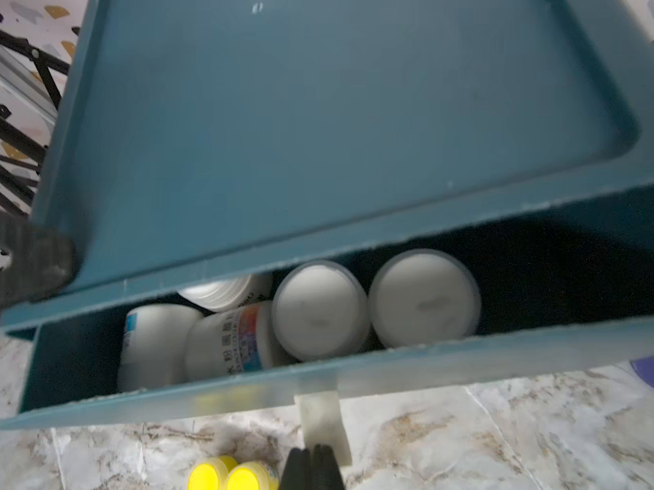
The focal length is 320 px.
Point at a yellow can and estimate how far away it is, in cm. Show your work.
Location: (208, 477)
Edge pixels: (189, 474), (226, 486)
Span in pixels = √((226 − 189)² + (486 − 474)²) = 39 px
True span ≈ 3.3 cm
Distance from the camera = focal length × true span / span in pixels = 320 × 3.3 / 39 = 27.1 cm
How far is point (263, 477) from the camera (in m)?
0.253
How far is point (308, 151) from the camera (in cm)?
9.0
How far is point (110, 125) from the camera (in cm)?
12.4
